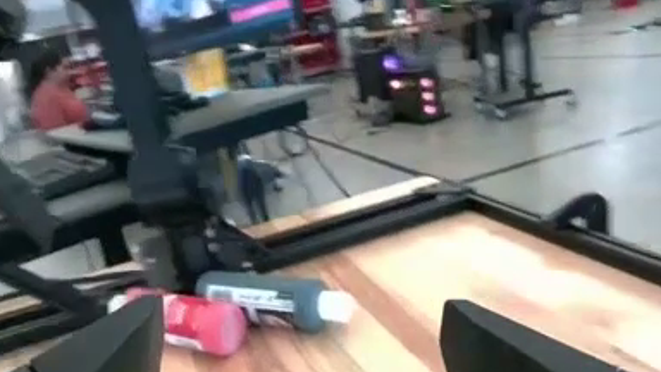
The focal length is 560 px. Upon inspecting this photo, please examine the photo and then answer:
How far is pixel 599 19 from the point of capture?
6559 mm

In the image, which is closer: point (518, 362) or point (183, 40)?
point (518, 362)

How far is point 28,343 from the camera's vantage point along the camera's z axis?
23.00 inches

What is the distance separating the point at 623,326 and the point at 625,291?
57 millimetres

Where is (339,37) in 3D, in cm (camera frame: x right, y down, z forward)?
(7.7, -161.1, 627.0)

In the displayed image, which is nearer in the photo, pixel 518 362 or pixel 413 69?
pixel 518 362

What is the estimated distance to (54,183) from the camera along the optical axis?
97.3cm

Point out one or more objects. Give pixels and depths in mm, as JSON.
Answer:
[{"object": "grey tube", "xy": [277, 300], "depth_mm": 523}, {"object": "red tube", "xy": [200, 322], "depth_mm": 499}]

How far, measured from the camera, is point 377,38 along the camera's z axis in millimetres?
5926

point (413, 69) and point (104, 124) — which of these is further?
point (413, 69)

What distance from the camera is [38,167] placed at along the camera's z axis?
1120mm

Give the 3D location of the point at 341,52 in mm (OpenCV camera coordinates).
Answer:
(98, -1463, 6355)

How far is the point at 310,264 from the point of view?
684mm

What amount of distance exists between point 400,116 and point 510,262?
495.2 cm

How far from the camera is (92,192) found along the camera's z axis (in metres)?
0.963

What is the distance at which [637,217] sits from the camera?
106.86 inches

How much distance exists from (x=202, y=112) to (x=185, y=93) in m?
0.137

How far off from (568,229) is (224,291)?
1.211 ft
